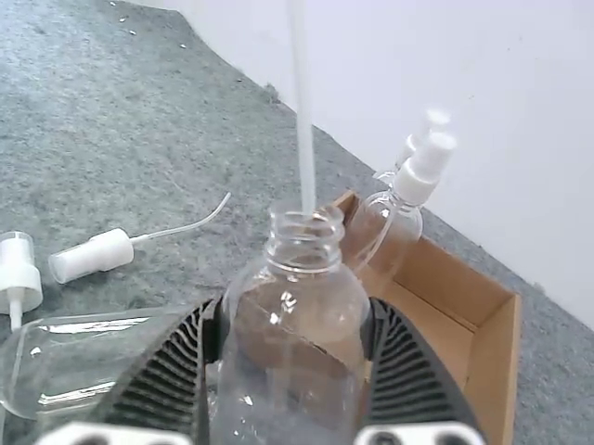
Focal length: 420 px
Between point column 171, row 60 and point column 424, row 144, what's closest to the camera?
Point column 424, row 144
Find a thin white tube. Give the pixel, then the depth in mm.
column 302, row 112, 544 mm
